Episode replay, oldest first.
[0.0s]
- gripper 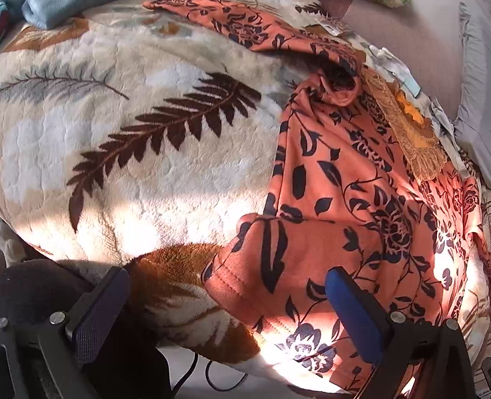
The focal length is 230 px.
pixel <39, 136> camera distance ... 5.5 in.
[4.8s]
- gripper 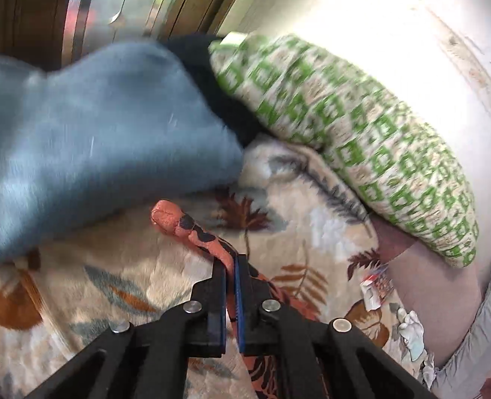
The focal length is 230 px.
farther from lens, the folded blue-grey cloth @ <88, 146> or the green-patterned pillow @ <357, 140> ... The green-patterned pillow.
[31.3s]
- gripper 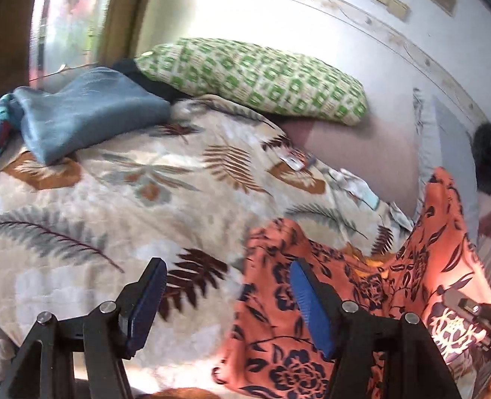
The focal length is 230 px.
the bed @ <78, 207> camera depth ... 9.9 in.
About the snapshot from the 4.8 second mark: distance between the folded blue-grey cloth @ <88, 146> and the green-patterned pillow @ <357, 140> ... 13.9 in.
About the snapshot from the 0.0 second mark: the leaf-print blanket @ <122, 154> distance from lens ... 6.4 in.
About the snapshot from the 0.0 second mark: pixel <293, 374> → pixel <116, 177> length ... 9.0 in.
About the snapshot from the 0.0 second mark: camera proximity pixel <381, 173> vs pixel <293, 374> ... Pixel <293, 374>.
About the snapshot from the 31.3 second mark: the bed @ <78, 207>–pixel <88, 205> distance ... 0.7 in.
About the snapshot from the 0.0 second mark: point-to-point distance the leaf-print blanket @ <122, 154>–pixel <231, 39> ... 8.9 in.
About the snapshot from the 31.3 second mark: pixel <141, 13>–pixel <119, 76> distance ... 27.0 in.
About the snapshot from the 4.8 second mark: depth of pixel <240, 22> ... 30.4 in.
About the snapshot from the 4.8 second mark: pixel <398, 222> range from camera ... 14.1 in.
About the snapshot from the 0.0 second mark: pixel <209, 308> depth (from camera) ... 6.2 in.
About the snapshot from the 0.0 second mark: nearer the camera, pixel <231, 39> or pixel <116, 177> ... Pixel <116, 177>.
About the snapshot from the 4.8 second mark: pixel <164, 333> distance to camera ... 2.3 in.
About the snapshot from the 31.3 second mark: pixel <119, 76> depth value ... 18.3 in.
